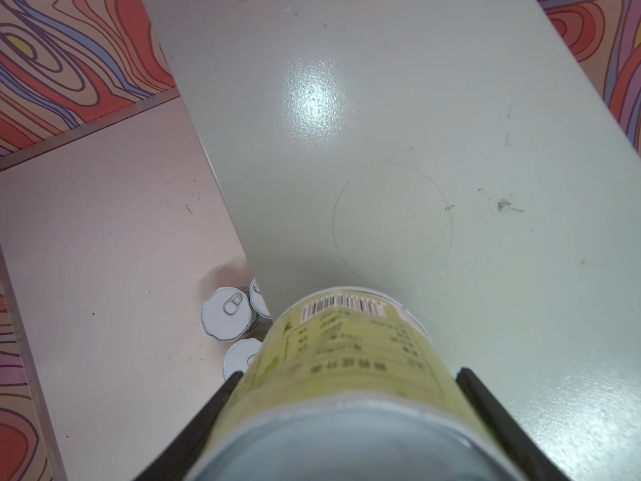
pixel x=156, y=331 rearward offset from pixel x=483, y=387: 0.402 meters
pixel x=171, y=272 rearward offset from pixel x=371, y=271: 0.366 meters
pixel x=384, y=211 distance to camera: 0.134 meters
dist pixel x=452, y=350 to pixel x=371, y=271: 0.051 meters
pixel x=452, y=350 camera distance: 0.122 meters
distance from pixel x=483, y=387 to pixel x=384, y=211: 0.080 meters
distance from camera to pixel x=284, y=261: 0.132 meters
